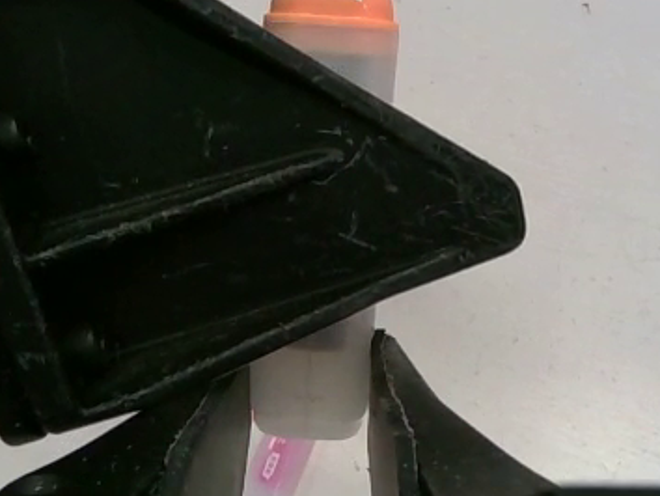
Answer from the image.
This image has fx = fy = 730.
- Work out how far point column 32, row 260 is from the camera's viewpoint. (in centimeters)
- 9.3 centimeters.
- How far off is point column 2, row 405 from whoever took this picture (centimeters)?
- 9.6 centimeters.
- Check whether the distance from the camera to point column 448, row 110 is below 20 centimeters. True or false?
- False.
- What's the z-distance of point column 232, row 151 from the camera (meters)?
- 0.107 meters.
